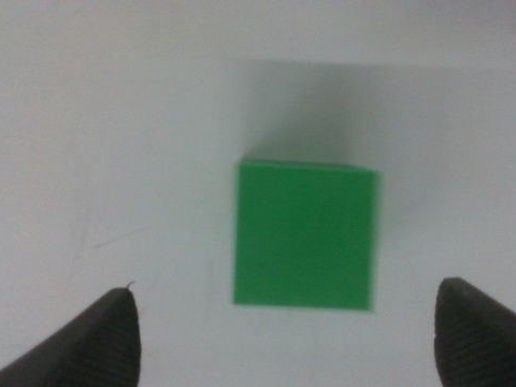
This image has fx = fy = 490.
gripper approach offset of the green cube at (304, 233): 0.047 metres.
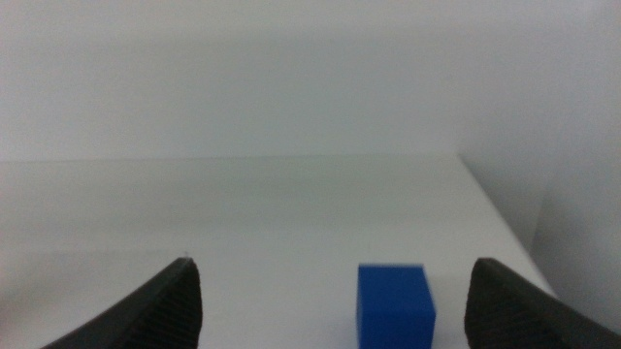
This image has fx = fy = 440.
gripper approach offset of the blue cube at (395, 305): 0.150 metres.
